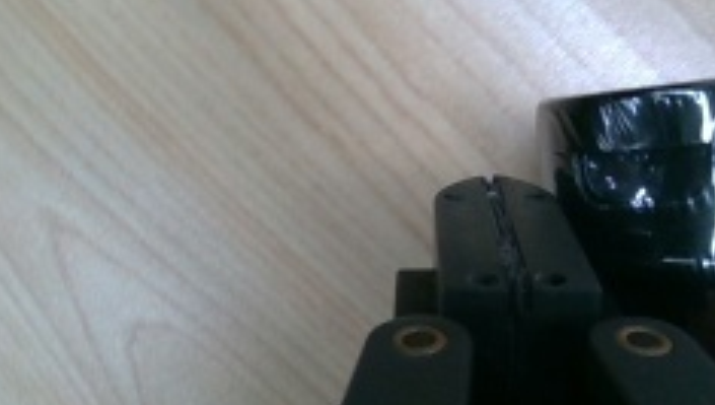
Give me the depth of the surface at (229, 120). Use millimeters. Around 139mm.
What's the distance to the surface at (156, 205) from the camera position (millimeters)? About 143mm.
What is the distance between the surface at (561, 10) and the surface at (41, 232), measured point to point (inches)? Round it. Looks like 5in.
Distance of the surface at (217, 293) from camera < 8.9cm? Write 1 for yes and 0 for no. 0
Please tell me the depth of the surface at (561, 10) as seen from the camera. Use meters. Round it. I'd say 0.12m.
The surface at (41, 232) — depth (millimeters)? About 150mm from the camera.
